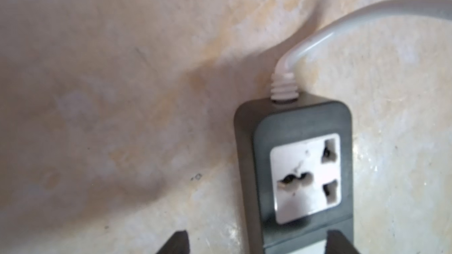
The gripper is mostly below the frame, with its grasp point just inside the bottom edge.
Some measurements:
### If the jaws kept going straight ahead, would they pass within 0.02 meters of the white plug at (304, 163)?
no

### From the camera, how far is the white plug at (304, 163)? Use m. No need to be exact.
0.10 meters

